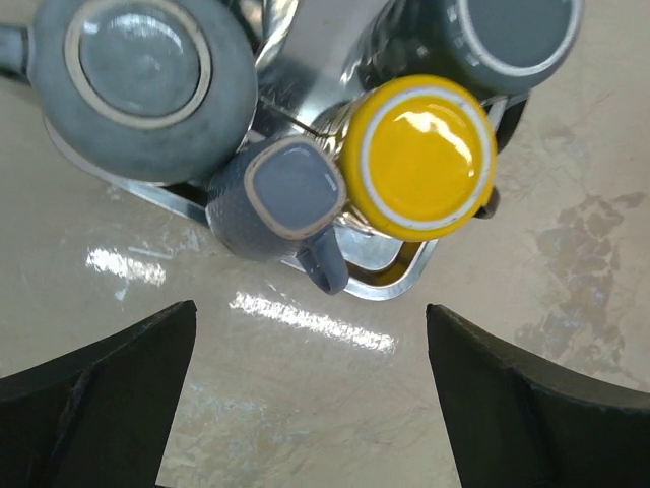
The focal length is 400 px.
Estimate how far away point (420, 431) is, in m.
0.329
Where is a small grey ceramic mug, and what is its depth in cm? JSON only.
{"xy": [278, 195], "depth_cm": 17.1}
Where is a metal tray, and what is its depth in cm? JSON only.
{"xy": [303, 40], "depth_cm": 25.4}
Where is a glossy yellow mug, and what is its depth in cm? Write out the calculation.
Location: (413, 149)
Opposite edges: (384, 85), (452, 231)
Span in the image = sqrt((452 - 384)**2 + (231 - 85)**2) = 161 px
Physical span ~ 7.9 cm
Depth = focal length * physical span / span in the image = 400 * 7.9 / 161 = 19.6 cm
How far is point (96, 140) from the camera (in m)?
0.162
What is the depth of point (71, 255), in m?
0.242
